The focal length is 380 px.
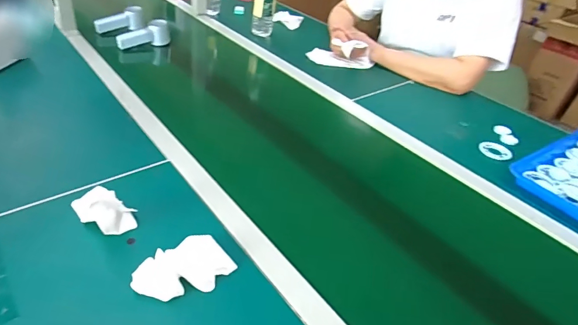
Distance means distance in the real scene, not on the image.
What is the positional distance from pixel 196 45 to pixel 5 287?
1.131 m

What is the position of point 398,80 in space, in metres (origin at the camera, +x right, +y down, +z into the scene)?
(0.291, -0.225, 1.097)

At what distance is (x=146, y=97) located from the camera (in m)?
1.160

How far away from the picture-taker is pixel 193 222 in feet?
1.830

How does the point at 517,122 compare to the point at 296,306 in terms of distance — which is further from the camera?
the point at 517,122

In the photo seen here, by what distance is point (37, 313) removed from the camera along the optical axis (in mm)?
407

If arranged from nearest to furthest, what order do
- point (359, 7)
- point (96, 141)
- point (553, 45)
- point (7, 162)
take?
point (7, 162), point (96, 141), point (359, 7), point (553, 45)

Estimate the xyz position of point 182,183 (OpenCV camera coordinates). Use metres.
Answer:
(-0.180, 0.036, 0.624)

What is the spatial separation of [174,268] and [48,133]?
0.434 meters

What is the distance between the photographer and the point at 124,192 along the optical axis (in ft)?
1.919

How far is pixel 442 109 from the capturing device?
3.318ft

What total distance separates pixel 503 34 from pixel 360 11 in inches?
17.46

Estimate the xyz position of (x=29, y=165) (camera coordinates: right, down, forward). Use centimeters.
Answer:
(-45.0, 0.6, 61.1)

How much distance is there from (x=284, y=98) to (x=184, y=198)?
2.598 feet

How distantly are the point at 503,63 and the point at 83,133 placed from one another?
992 mm

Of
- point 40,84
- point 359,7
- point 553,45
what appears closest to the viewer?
point 40,84

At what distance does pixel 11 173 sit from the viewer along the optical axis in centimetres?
59.1

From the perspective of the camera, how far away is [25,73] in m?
0.844

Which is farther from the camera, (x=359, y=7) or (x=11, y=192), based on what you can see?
(x=359, y=7)

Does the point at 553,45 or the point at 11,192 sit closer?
the point at 11,192

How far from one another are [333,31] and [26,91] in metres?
0.836

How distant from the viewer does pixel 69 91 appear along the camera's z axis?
0.821 metres

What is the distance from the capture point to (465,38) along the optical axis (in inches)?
42.01
